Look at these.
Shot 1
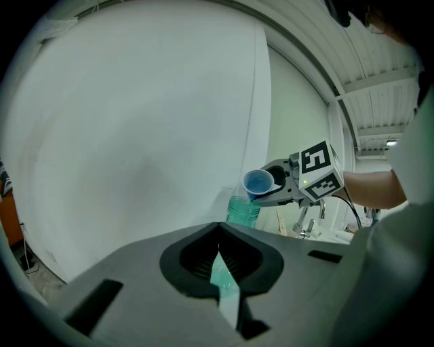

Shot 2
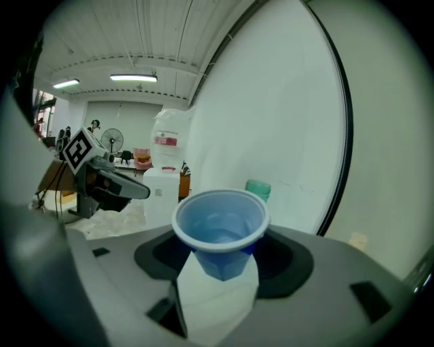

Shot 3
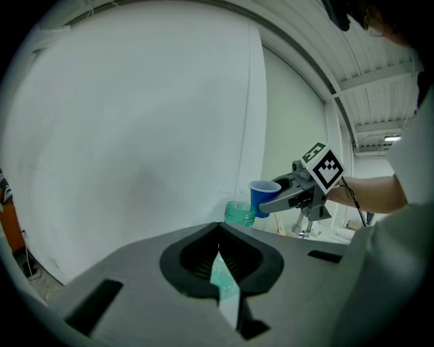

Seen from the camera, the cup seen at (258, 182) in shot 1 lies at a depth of 10.4 inches.
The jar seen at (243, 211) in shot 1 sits 6.9 inches from the camera.
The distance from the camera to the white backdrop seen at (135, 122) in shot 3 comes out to 8.8 inches.
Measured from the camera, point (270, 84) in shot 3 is 21.5 inches away.
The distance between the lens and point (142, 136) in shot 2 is 127.1 inches.
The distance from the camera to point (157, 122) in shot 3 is 9.6 inches.
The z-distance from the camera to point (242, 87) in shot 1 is 12.1 inches.
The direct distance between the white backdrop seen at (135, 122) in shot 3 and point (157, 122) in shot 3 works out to 2.6 inches.
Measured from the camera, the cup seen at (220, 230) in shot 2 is 4.1 inches away.
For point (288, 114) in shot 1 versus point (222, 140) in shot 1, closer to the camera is point (222, 140) in shot 1.
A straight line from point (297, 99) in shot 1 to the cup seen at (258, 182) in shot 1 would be 36.5 inches long.
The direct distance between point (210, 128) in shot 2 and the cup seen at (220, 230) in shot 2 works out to 42.9 inches.
